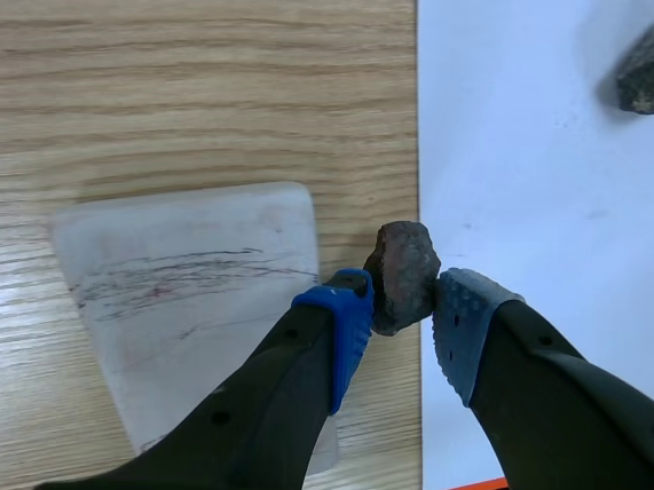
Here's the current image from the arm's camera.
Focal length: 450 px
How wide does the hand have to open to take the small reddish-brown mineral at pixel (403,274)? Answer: ~2.1 centimetres
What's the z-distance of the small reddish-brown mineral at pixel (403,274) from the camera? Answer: ~14.1 centimetres
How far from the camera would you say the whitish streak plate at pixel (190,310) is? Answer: ~12.3 centimetres
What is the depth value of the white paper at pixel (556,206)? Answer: ~13.4 centimetres
